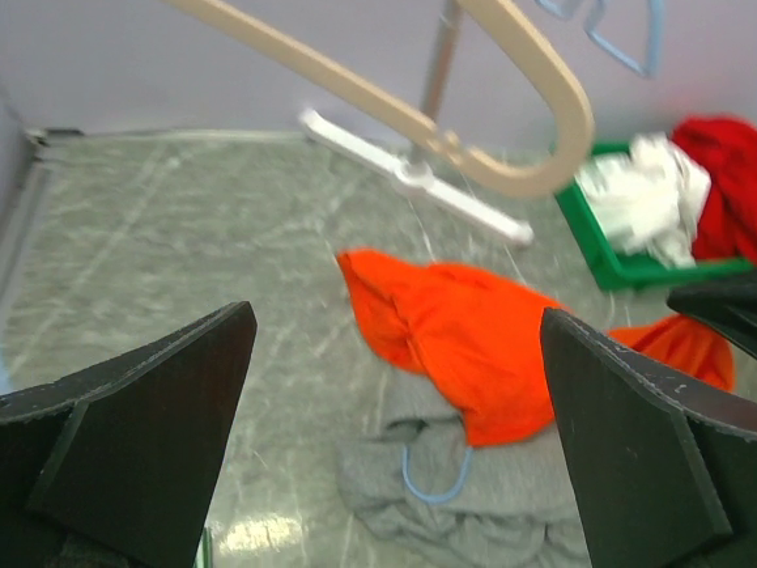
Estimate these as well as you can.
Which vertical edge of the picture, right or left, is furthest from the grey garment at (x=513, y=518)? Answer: left
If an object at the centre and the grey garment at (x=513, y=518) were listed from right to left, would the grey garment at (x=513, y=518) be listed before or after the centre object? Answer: before
